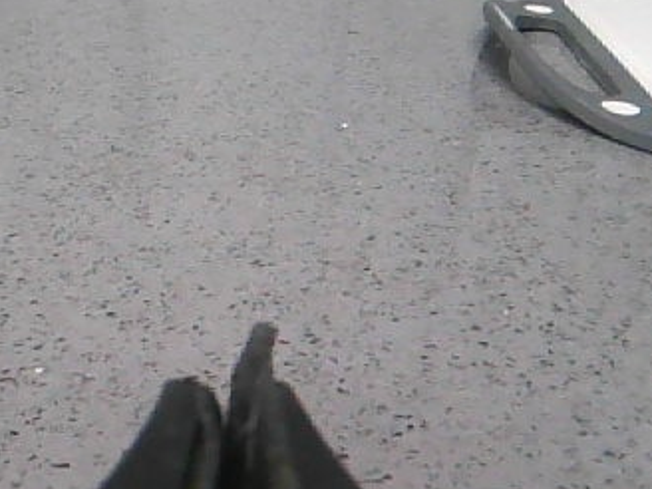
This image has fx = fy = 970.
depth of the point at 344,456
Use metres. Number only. 0.22
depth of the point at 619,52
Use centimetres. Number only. 49
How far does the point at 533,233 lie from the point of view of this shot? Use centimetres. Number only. 33
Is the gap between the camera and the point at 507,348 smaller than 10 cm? no
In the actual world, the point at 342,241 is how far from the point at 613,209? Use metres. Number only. 0.10
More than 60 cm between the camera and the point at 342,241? no
